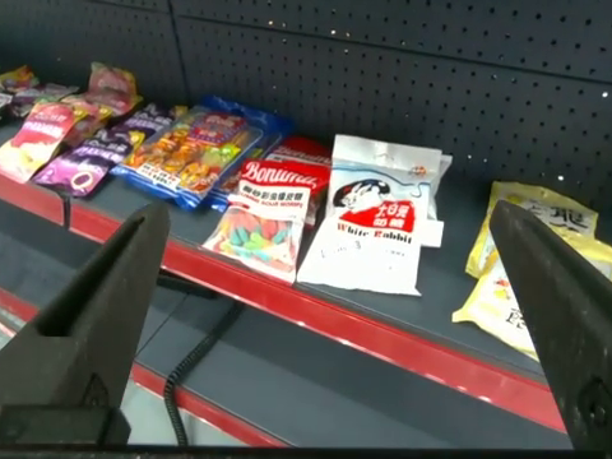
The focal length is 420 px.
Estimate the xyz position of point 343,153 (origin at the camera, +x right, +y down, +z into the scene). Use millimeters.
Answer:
(52, -104, 577)

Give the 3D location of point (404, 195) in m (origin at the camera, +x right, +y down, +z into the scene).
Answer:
(0.123, -0.041, 0.523)

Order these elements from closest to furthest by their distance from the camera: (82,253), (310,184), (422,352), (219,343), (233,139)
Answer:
1. (422,352)
2. (310,184)
3. (233,139)
4. (219,343)
5. (82,253)

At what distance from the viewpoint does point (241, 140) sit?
64.1 centimetres

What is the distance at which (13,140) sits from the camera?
2.215 feet

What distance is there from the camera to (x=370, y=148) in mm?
572

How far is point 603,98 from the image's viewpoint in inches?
19.52

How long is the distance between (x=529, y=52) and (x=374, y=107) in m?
0.209

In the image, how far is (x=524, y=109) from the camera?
0.539 m

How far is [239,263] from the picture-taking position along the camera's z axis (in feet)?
1.665

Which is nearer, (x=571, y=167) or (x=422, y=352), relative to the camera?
(x=422, y=352)

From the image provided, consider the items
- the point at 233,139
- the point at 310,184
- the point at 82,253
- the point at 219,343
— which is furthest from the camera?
the point at 82,253

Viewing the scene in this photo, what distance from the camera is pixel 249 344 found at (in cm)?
86.8

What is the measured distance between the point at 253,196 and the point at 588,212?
448 mm

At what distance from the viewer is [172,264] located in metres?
0.552

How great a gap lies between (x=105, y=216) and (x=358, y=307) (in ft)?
1.225

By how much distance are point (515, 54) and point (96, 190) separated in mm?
588

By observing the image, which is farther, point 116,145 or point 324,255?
point 116,145

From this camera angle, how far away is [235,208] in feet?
1.792

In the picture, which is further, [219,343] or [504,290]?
[219,343]

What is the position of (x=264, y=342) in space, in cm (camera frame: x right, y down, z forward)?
(-8.6, 23.7, 87.1)

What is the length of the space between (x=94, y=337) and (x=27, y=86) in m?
1.000

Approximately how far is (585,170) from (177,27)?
2.111 feet
